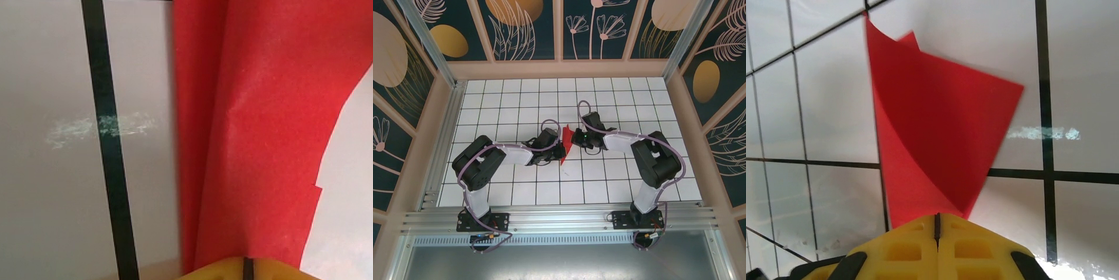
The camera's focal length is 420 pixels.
Lining up with the red paper at pixel [277, 62] — what's the left/right and up/down move for the gripper? A rough figure will do. Reply in plain English.

To center the red paper at pixel [277, 62] on the tool axis, the gripper moves 6 millimeters right and 45 millimeters up.

How far forward until the jaws are level with the red paper at pixel [277, 62]? A rough figure will do. Reply in plain English.

Projected onto the approach axis, the distance from the fingertips to the red paper at pixel [277, 62] comes to 19 millimeters.

